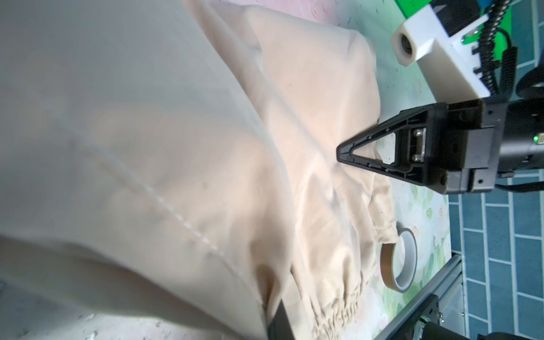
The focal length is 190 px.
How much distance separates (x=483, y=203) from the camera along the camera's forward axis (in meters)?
0.503

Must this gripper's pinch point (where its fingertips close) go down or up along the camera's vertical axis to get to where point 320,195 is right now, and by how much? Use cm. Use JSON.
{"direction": "up", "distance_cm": 4.1}

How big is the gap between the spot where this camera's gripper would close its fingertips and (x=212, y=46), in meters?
0.140

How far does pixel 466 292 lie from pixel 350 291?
62.0 centimetres

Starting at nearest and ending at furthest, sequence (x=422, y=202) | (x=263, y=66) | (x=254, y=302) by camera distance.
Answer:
1. (x=254, y=302)
2. (x=263, y=66)
3. (x=422, y=202)

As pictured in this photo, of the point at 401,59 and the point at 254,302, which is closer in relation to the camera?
the point at 254,302

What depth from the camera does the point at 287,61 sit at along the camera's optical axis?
0.523ft

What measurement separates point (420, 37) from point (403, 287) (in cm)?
31.6

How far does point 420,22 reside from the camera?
0.149 metres

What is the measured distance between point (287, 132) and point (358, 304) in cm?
24.1

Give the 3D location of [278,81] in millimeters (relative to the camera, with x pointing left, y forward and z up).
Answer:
(-10, 156, 78)

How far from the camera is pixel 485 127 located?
133 millimetres

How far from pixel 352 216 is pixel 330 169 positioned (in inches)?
2.40

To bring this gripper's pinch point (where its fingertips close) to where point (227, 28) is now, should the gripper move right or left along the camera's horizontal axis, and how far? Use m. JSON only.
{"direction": "left", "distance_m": 0.025}

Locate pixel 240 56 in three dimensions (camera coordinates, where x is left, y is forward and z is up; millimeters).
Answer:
(17, 131, 81)

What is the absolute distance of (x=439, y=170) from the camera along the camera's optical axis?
0.154 metres

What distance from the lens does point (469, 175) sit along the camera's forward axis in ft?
0.469

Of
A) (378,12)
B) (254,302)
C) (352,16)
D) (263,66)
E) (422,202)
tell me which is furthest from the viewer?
(422,202)

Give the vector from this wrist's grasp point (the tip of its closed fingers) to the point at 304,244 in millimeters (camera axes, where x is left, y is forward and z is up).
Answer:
(-34, 72, 1)

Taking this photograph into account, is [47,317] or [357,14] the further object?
[357,14]

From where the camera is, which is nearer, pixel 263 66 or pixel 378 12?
pixel 263 66

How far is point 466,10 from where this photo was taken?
0.470 ft

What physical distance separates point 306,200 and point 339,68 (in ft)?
0.417

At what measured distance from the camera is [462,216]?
0.533m

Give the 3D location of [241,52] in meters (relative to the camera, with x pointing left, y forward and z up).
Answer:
(0.016, 0.131, 0.084)

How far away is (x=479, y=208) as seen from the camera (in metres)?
0.509

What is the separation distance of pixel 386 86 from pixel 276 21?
23.6cm
